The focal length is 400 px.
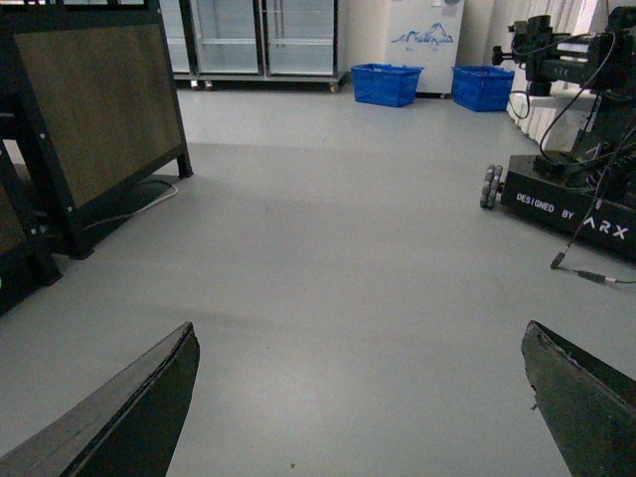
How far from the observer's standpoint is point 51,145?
1006 millimetres

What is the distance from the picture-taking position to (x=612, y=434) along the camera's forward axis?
0.073 metres

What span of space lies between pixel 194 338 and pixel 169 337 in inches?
0.51

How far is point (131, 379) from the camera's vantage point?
0.077 meters

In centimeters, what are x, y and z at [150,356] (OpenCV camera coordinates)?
(-3.5, 2.4, 8.3)

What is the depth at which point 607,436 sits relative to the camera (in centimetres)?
7.4

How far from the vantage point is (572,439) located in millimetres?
81

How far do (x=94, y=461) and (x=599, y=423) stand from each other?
0.090m

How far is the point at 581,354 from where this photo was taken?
0.083m

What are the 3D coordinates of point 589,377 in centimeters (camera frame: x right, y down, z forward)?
(5.3, 2.6, 7.7)

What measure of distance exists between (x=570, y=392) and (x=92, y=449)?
0.090 metres

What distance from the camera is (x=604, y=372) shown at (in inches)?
3.05

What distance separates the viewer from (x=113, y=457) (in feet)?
0.216

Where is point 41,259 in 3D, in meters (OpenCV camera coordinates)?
(-0.705, 0.042, 0.995)

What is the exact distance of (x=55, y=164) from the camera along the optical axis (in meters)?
1.028
